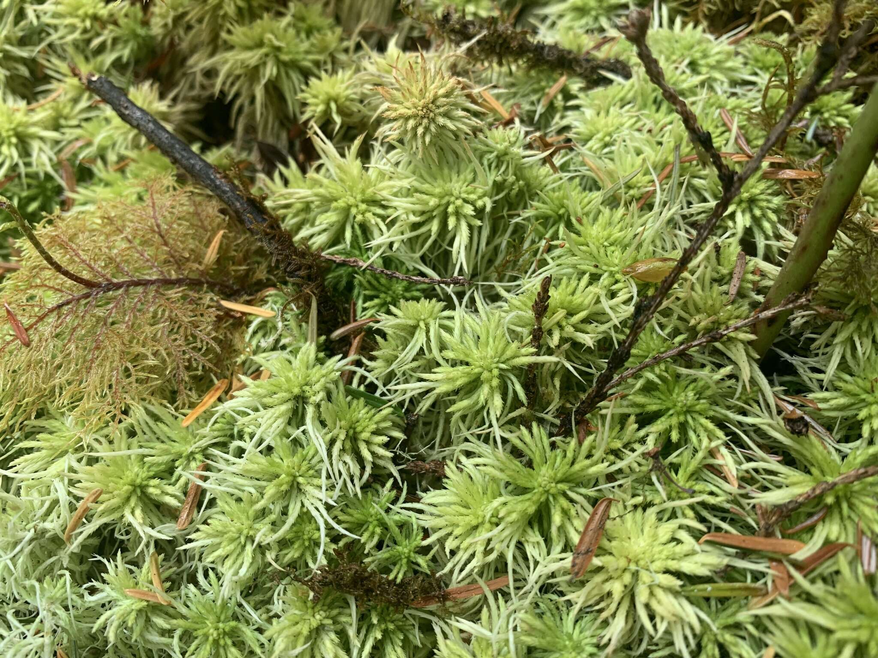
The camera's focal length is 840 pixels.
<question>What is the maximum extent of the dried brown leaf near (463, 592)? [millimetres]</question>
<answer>15 mm</answer>
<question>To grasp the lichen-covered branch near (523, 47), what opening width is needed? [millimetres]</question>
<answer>6 mm</answer>
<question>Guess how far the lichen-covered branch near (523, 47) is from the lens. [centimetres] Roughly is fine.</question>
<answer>16 cm</answer>
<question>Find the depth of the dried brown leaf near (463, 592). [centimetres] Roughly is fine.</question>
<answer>13 cm</answer>
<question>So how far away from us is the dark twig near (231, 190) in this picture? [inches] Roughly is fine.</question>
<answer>6 in</answer>
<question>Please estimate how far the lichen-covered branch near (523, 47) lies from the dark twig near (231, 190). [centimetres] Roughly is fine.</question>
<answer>6 cm</answer>
